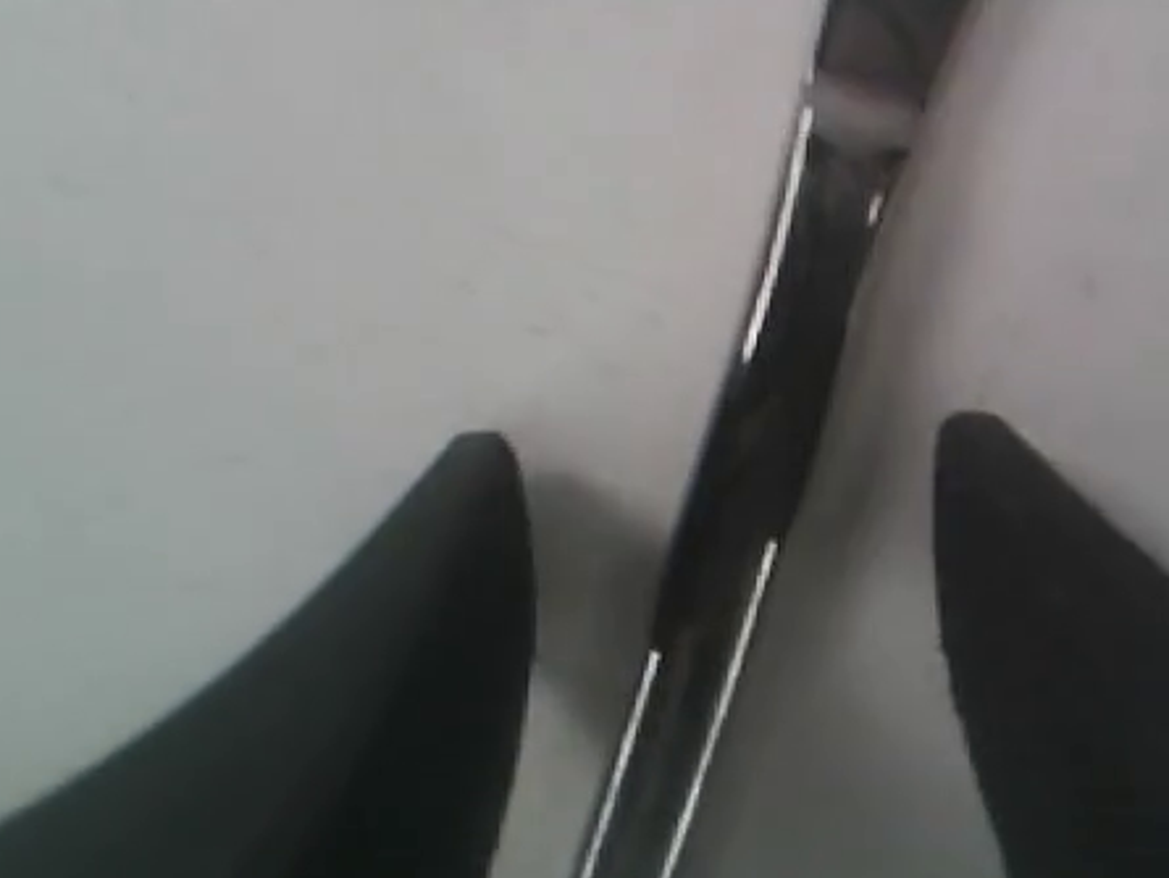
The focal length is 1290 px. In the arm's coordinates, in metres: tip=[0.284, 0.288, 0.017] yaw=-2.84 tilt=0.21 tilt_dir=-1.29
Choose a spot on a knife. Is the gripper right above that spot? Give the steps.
Knife: at (778, 353)
Going straight down, the gripper lands at: (703, 560)
Offset right in the image ≈ 0.007 m
Offset up in the image ≈ 0.021 m
Image right, in the arm's axes = (cos(yaw), sin(yaw)) = (cos(-2.84), sin(-2.84)) = (-0.955, -0.297)
Image up, in the arm's axes = (-sin(yaw), cos(yaw)) = (0.297, -0.955)
Move = offset right × image right + offset up × image up = 0.007 × (-0.955, -0.297) + 0.021 × (0.297, -0.955) = (0.000, -0.022) m
New position = tip + move = (0.284, 0.288) + (0.000, -0.022) = (0.284, 0.266) m
Distance to move = √(0.000² + (-0.022)²) = 0.022 m
Lined up (within 0.02 m)? 0.022 ≥ 0.02, so no
